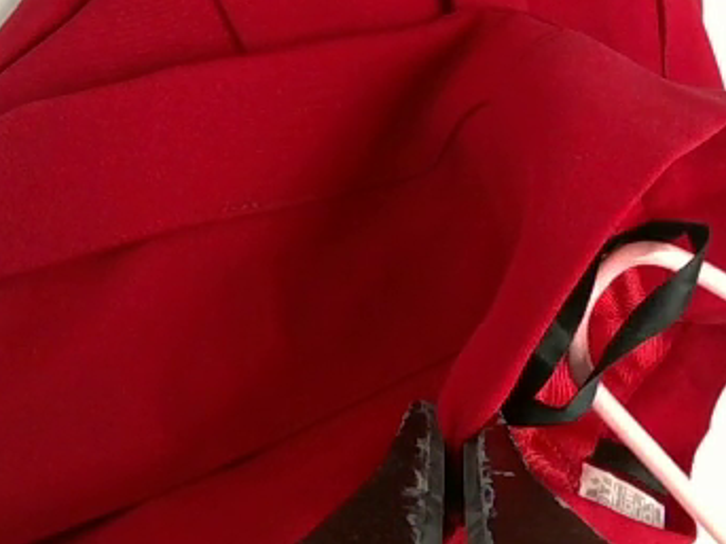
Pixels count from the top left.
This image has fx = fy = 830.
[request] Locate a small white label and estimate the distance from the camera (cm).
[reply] 623,494, 26.5 centimetres
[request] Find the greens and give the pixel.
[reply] This photo doesn't show any greens.
